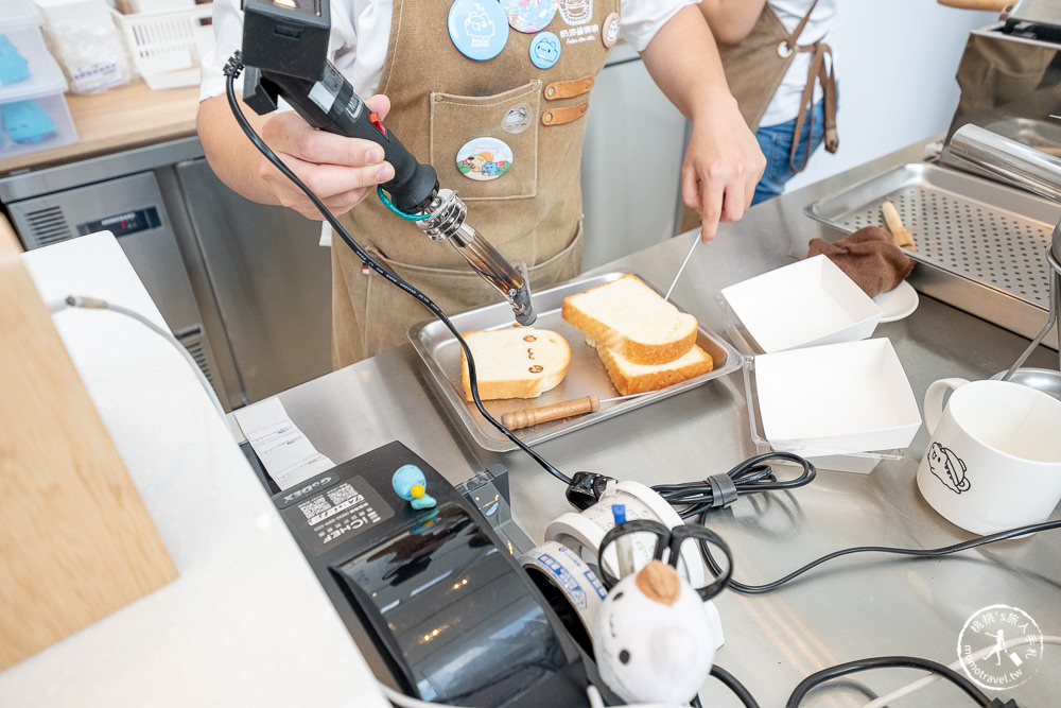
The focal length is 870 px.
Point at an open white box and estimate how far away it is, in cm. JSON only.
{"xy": [802, 307], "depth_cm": 88.8}
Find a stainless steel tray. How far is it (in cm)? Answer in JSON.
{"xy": [568, 390], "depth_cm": 82.8}
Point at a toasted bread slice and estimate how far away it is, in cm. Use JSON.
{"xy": [631, 321], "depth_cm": 84.6}
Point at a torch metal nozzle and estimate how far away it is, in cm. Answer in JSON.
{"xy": [479, 253], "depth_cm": 74.1}
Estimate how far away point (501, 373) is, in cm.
80.6
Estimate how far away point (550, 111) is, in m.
0.931
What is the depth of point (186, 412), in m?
0.536
